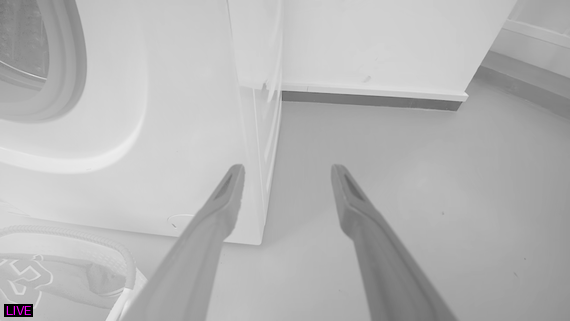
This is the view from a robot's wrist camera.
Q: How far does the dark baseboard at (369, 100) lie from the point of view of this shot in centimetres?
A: 85.8
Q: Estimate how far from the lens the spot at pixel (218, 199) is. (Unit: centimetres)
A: 8.8
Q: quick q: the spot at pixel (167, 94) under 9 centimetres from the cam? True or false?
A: false
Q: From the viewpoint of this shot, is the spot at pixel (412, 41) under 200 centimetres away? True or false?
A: true
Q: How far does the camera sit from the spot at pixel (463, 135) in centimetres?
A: 74.7
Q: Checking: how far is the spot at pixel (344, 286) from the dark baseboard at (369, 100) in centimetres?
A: 67.8
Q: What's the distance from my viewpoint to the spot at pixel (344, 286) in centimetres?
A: 42.4
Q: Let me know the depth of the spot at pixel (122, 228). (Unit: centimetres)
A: 44.9
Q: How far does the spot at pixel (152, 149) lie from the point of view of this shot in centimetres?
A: 25.6
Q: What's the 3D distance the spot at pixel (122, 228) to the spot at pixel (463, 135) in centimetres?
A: 103.2
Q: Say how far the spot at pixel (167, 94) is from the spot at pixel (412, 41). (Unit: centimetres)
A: 78.5
